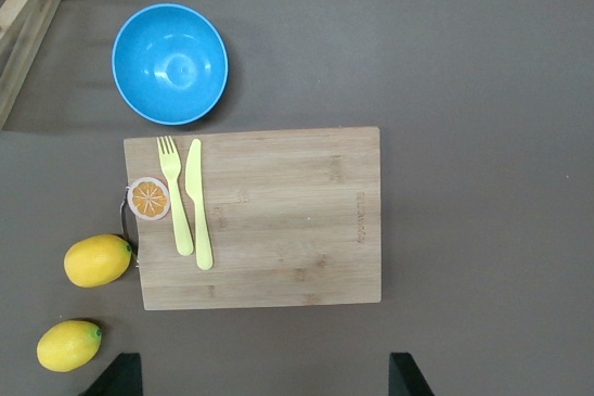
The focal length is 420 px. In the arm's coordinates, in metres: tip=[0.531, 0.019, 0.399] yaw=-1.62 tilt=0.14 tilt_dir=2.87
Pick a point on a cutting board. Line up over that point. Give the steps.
Cutting board: at (293, 195)
Spot straight below the gripper: (294, 184)
Offset right in the picture ≈ -0.001 m
Offset up in the picture ≈ -0.014 m
Picture right, in the arm's axes = (cos(yaw), sin(yaw)) = (cos(-1.62), sin(-1.62)) = (-0.049, -0.999)
Picture up, in the arm's axes = (-sin(yaw), cos(yaw)) = (0.999, -0.049)
Move = offset right * picture right + offset up * picture up = -0.001 * (-0.049, -0.999) + (-0.014) * (0.999, -0.049) = (-0.014, 0.002) m
Target = tip + move = (0.531, 0.019) + (-0.014, 0.002) = (0.517, 0.021) m
Distance to move = sqrt((-0.014)^2 + 0.002^2) = 0.014 m
Lined up to begin with (within 0.02 m)? 0.014 < 0.02, so yes
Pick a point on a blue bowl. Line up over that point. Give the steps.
Blue bowl: at (170, 65)
Spot straight below the gripper: (294, 184)
Offset right in the picture ≈ -0.152 m
Offset up in the picture ≈ 0.153 m
Picture right, in the arm's axes = (cos(yaw), sin(yaw)) = (cos(-1.62), sin(-1.62)) = (-0.049, -0.999)
Picture up, in the arm's axes = (-sin(yaw), cos(yaw)) = (0.999, -0.049)
Move = offset right * picture right + offset up * picture up = -0.152 * (-0.049, -0.999) + 0.153 * (0.999, -0.049) = (0.160, 0.144) m
Target = tip + move = (0.531, 0.019) + (0.160, 0.144) = (0.691, 0.163) m
Distance to move = sqrt(0.160^2 + 0.144^2) = 0.215 m
Lined up to begin with (within 0.02 m)? 0.215 >= 0.02, so no
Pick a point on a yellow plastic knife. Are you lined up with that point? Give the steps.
Yellow plastic knife: at (194, 165)
Spot straight below the gripper: (294, 184)
Offset right in the picture ≈ -0.128 m
Offset up in the picture ≈ 0.028 m
Picture right, in the arm's axes = (cos(yaw), sin(yaw)) = (cos(-1.62), sin(-1.62)) = (-0.049, -0.999)
Picture up, in the arm's axes = (-sin(yaw), cos(yaw)) = (0.999, -0.049)
Move = offset right * picture right + offset up * picture up = -0.128 * (-0.049, -0.999) + 0.028 * (0.999, -0.049) = (0.034, 0.127) m
Target = tip + move = (0.531, 0.019) + (0.034, 0.127) = (0.565, 0.146) m
Distance to move = sqrt(0.034^2 + 0.127^2) = 0.131 m
Lined up (within 0.02 m)? 0.131 >= 0.02, so no
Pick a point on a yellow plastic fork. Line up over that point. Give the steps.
Yellow plastic fork: at (170, 161)
Spot straight below the gripper: (294, 184)
Offset right in the picture ≈ -0.158 m
Offset up in the picture ≈ 0.034 m
Picture right, in the arm's axes = (cos(yaw), sin(yaw)) = (cos(-1.62), sin(-1.62)) = (-0.049, -0.999)
Picture up, in the arm's axes = (-sin(yaw), cos(yaw)) = (0.999, -0.049)
Move = offset right * picture right + offset up * picture up = -0.158 * (-0.049, -0.999) + 0.034 * (0.999, -0.049) = (0.042, 0.156) m
Target = tip + move = (0.531, 0.019) + (0.042, 0.156) = (0.573, 0.175) m
Distance to move = sqrt(0.042^2 + 0.156^2) = 0.162 m
Lined up to begin with (within 0.02 m)? 0.162 >= 0.02, so no
